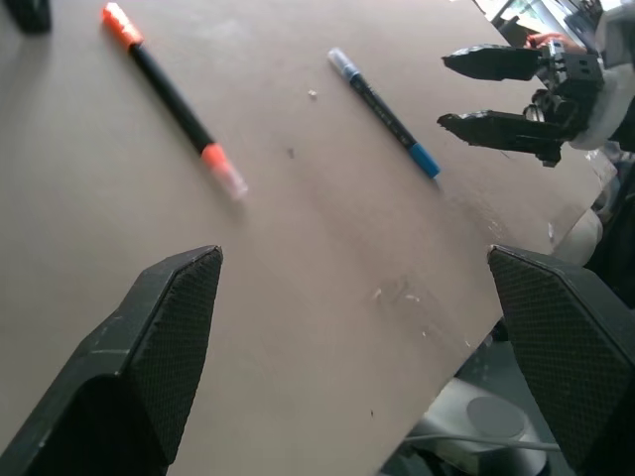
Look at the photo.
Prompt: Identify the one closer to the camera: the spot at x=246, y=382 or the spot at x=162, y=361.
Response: Looking at the spot at x=246, y=382 and the spot at x=162, y=361, the camera sits closer to the spot at x=162, y=361.

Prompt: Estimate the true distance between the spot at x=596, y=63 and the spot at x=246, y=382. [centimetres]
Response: Measured in 3D, the distance from the spot at x=596, y=63 to the spot at x=246, y=382 is 31.9 cm.

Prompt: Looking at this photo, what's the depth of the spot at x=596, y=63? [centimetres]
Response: Measured from the camera, the spot at x=596, y=63 is 27.9 cm away.

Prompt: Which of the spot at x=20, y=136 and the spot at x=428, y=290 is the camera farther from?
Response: Of the spot at x=20, y=136 and the spot at x=428, y=290, the one with the larger depth is the spot at x=428, y=290.

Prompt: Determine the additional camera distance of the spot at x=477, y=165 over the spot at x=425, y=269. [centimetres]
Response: The distance from the camera to the spot at x=477, y=165 exceeds that to the spot at x=425, y=269 by 11.0 cm.

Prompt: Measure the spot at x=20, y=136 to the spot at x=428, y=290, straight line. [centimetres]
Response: Taking depth into account, the spot at x=20, y=136 and the spot at x=428, y=290 are 24.2 cm apart.

